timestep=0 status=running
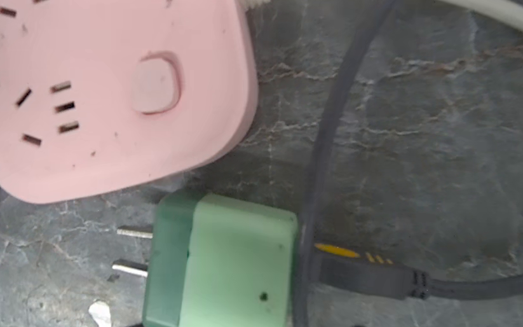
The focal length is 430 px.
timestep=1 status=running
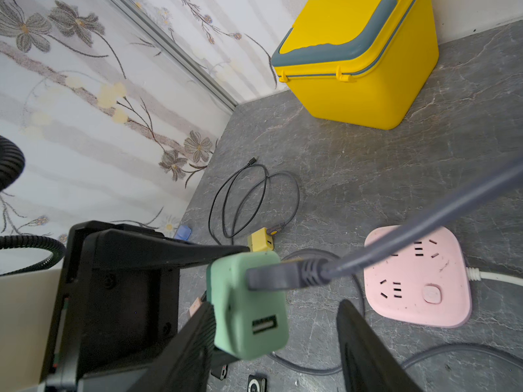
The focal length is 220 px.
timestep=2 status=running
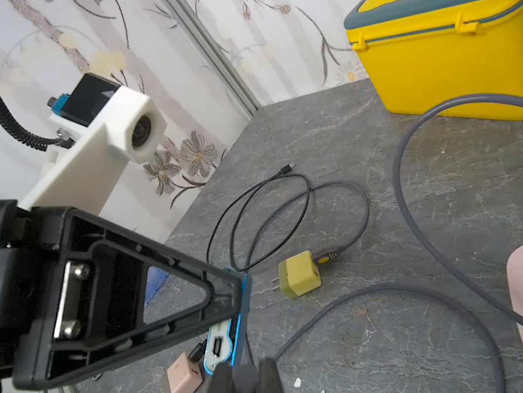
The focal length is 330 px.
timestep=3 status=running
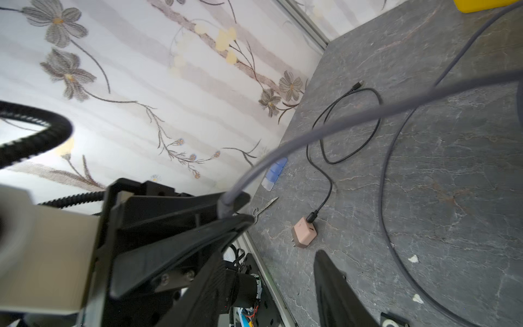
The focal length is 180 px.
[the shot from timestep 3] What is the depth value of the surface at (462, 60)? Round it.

0.29m.

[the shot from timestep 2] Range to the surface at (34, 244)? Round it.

0.13m.

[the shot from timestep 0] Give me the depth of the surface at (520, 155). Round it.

0.15m.

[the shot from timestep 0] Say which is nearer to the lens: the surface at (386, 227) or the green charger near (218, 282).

The green charger near (218, 282).

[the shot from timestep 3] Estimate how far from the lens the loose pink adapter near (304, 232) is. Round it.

0.37m.

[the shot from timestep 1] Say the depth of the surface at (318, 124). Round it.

0.47m.

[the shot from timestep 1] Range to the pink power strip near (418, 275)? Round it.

0.23m.

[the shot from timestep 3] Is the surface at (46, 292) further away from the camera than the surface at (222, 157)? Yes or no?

No.

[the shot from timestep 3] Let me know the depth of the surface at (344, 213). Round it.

0.35m.

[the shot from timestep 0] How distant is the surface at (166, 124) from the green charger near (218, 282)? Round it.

0.05m.

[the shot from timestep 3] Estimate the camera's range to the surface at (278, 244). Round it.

0.47m.

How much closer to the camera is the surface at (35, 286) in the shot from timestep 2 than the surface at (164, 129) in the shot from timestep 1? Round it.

0.61m.

